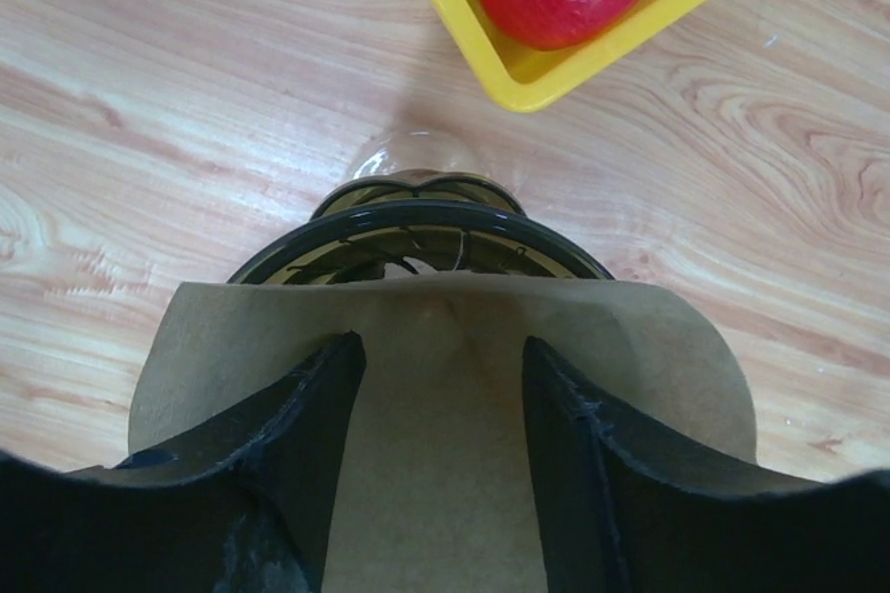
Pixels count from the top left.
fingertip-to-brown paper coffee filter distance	4.4cm
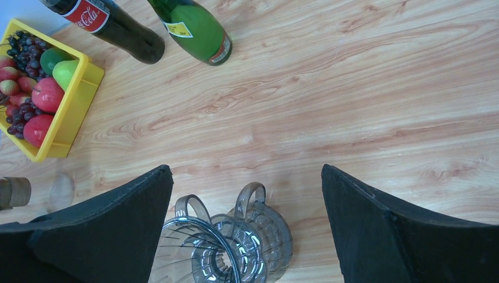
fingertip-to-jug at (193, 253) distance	15.9cm
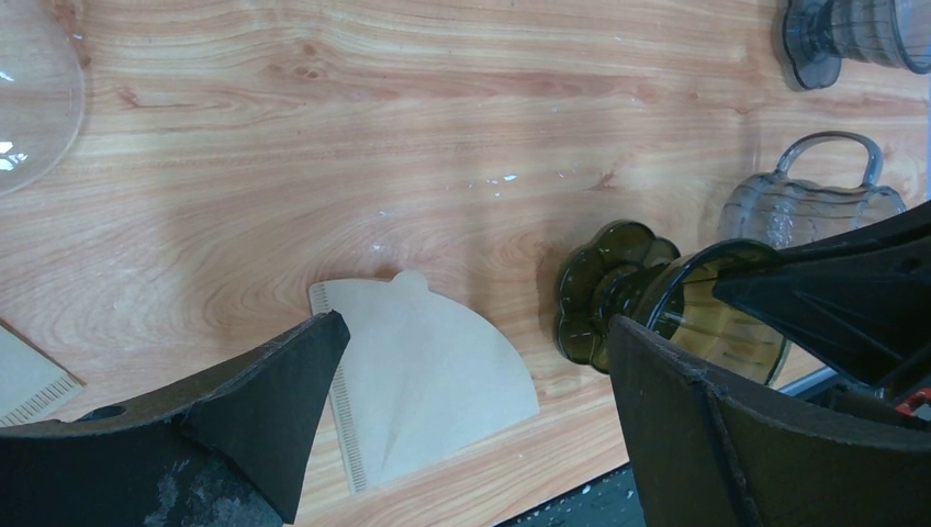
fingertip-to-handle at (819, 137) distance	35.5cm
